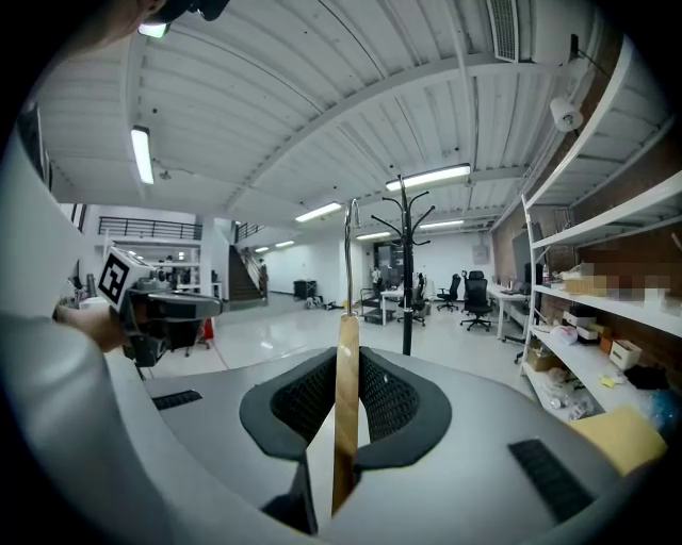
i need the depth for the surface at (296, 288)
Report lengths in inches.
230.4

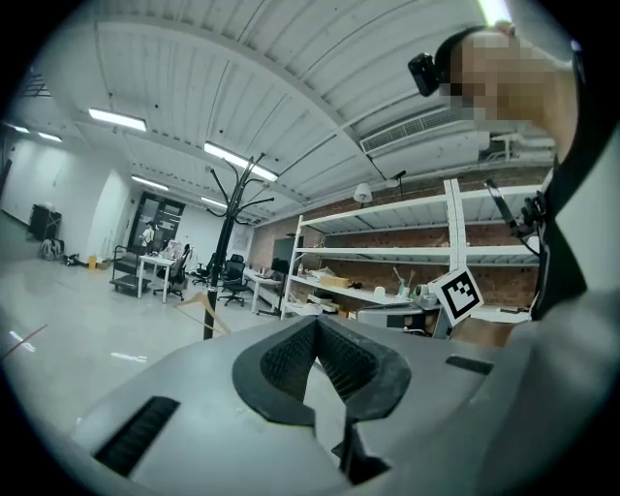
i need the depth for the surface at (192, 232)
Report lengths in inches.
179.4

